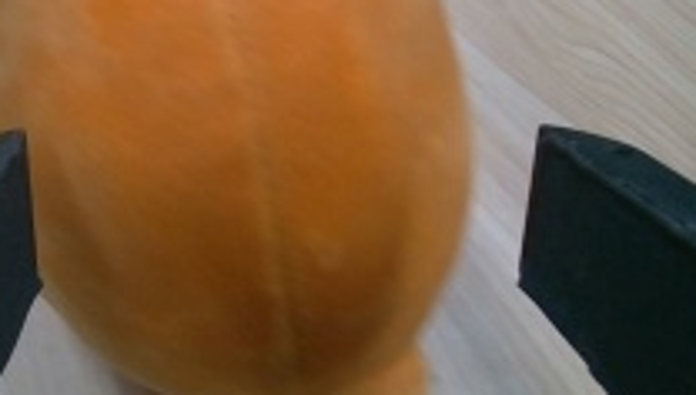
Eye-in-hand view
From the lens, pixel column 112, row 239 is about 11.5 centimeters away.
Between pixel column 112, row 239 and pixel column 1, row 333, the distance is 3.4 centimeters.
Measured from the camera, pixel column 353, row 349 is 12.9 centimeters away.
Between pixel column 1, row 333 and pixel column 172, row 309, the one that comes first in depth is pixel column 1, row 333.
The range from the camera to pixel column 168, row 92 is 10.8 centimeters.
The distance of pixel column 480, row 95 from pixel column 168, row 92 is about 16.9 centimeters.
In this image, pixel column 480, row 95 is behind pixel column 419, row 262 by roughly 12.8 centimeters.
